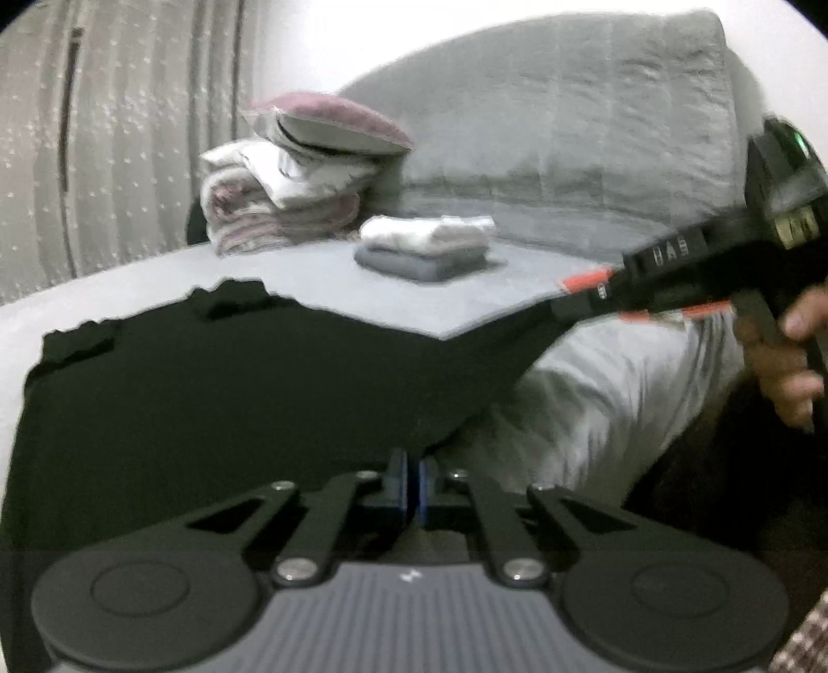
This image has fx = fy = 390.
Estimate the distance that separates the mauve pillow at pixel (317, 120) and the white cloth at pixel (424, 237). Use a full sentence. The distance from the mauve pillow at pixel (317, 120) to the white cloth at pixel (424, 237) is 570 mm.
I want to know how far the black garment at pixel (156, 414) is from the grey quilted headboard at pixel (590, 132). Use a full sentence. The distance of the black garment at pixel (156, 414) from the grey quilted headboard at pixel (590, 132) is about 814 mm.
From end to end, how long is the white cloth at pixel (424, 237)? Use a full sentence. Measured along its longest side, the white cloth at pixel (424, 237) is about 220 mm.
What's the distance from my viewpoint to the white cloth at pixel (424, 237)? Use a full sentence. Seen from the camera, the white cloth at pixel (424, 237) lies at a depth of 538 mm.
